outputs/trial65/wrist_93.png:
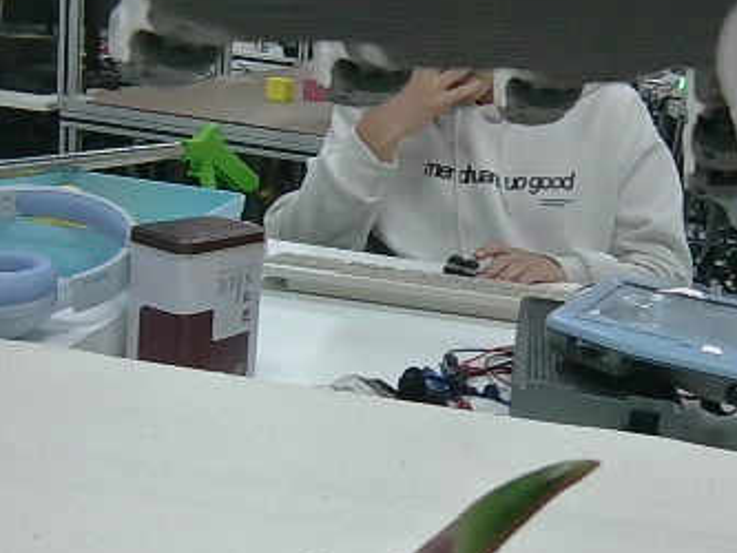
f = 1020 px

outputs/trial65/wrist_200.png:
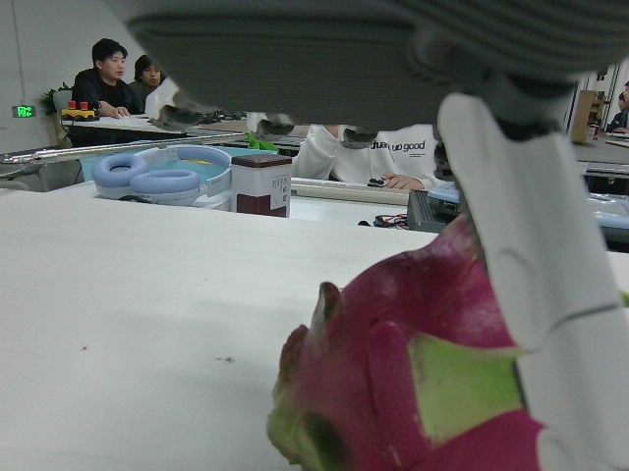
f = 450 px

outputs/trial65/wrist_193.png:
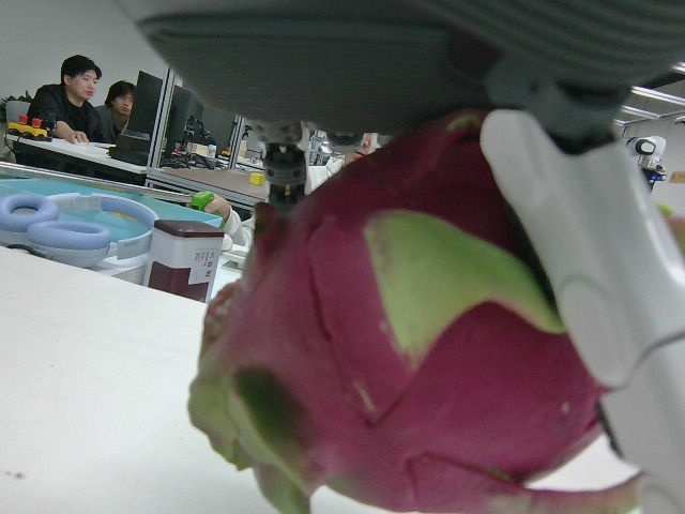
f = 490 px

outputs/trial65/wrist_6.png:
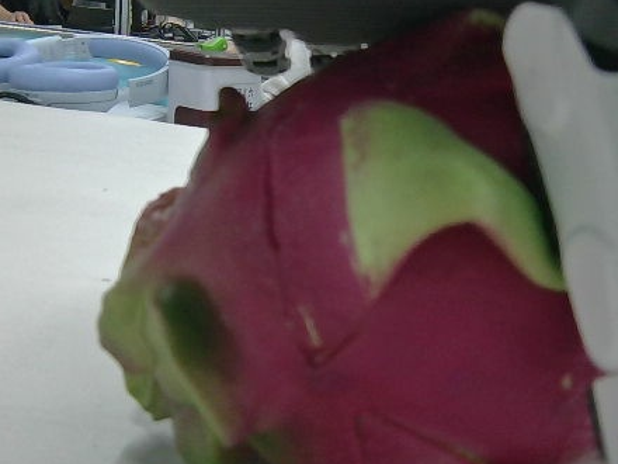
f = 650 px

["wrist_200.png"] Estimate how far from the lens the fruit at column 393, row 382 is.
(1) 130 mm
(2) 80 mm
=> (1) 130 mm
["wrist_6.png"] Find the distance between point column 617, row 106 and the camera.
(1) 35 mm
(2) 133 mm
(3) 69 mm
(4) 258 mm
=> (3) 69 mm
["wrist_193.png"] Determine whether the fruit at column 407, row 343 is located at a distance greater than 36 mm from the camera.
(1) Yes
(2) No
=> (1) Yes
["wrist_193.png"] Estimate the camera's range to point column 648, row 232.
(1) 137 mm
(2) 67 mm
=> (2) 67 mm
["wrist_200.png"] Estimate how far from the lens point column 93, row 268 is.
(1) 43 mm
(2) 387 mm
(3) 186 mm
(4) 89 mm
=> (2) 387 mm
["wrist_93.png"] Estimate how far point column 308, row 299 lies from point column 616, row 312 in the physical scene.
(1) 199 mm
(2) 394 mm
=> (2) 394 mm
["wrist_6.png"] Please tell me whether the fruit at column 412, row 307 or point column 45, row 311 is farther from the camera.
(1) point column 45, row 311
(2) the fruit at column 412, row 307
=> (1) point column 45, row 311
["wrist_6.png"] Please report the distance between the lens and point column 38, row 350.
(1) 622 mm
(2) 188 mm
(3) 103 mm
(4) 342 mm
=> (2) 188 mm
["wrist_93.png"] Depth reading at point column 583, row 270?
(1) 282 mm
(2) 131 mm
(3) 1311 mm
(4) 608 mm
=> (3) 1311 mm
